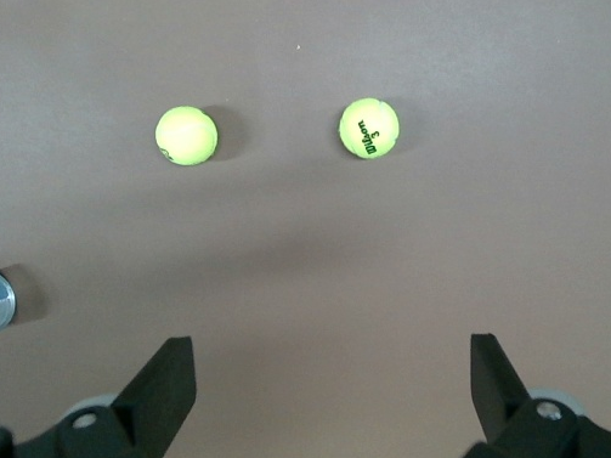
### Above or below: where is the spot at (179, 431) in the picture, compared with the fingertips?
below

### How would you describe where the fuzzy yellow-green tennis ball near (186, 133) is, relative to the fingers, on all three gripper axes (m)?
left by 0.181 meters, up by 0.061 meters, forward by 0.364 meters

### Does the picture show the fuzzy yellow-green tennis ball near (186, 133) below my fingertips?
no

